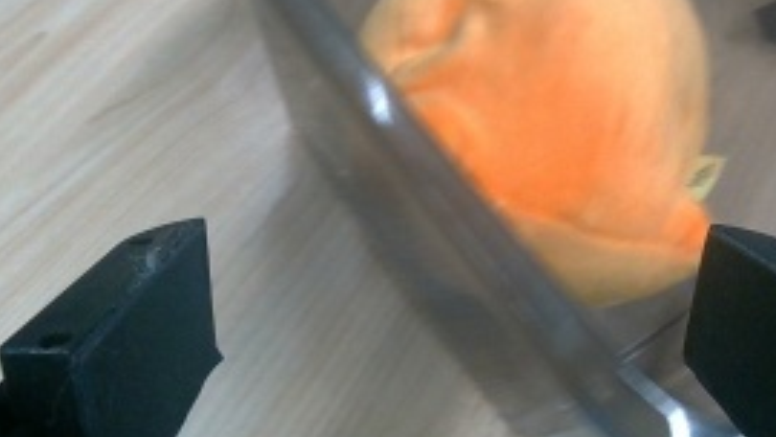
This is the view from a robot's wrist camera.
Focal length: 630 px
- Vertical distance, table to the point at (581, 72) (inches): 4.2
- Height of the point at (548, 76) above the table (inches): 4.1
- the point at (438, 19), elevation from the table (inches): 3.8
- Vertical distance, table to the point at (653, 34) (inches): 4.3
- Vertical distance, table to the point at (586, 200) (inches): 3.7
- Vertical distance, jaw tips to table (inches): 5.1
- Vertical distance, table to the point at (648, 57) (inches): 4.3
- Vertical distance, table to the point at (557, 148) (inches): 3.9
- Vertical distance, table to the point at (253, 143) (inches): 0.0
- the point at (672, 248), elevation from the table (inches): 3.2
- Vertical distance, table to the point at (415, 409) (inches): 0.0
